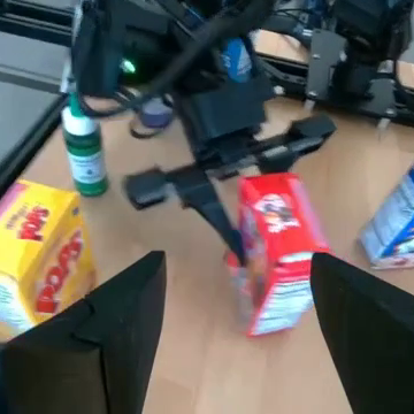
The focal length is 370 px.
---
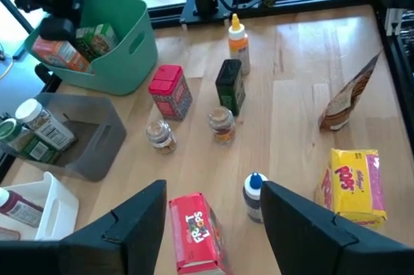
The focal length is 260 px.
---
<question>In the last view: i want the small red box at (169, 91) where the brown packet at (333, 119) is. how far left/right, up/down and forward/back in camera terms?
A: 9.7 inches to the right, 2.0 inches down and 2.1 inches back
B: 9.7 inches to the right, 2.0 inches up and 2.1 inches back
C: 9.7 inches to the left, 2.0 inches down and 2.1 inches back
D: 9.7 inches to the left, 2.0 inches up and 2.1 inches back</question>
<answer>A</answer>
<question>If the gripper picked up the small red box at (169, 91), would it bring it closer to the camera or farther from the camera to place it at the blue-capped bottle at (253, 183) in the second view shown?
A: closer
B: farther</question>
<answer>A</answer>
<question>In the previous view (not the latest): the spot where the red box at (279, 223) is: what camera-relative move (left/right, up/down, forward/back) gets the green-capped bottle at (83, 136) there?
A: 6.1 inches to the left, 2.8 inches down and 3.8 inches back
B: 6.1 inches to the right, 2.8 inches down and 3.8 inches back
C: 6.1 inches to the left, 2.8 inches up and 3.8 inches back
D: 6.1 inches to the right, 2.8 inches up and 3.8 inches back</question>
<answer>B</answer>
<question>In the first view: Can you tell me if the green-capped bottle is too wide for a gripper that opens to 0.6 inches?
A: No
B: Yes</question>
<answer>B</answer>
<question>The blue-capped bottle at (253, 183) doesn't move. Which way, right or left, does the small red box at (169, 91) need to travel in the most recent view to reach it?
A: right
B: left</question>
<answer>A</answer>
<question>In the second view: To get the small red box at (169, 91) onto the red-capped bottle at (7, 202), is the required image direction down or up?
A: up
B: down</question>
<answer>B</answer>
